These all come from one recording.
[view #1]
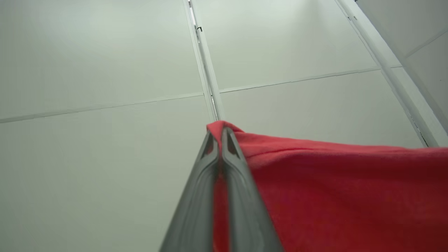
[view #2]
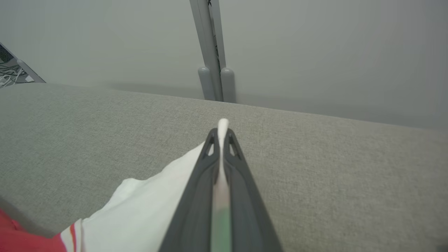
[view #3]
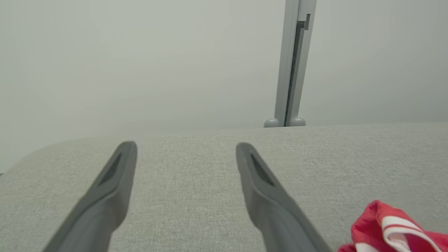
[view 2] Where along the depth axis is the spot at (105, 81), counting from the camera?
28.7 inches

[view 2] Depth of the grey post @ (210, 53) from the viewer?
19.3 inches

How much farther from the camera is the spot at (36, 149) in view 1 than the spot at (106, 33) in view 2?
4.2 inches

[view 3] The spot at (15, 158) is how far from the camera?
31.4 inches

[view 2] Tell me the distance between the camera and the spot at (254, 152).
7.4 inches

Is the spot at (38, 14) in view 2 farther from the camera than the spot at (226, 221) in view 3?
Yes

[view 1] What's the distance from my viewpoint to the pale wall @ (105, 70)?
31.0 inches

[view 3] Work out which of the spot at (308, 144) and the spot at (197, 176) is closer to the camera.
The spot at (197, 176)

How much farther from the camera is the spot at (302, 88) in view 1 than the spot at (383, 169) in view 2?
26.4 inches

